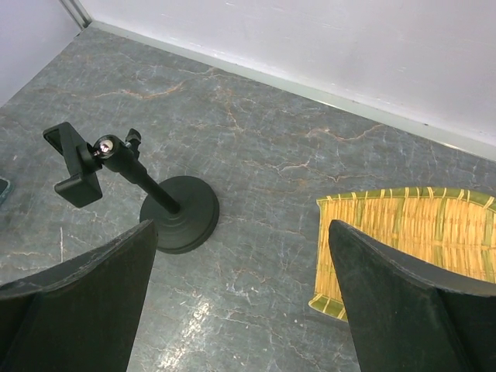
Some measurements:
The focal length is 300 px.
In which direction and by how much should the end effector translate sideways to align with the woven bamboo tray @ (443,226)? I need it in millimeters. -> 224 millimeters to the right
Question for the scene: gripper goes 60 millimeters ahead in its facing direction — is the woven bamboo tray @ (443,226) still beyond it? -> yes
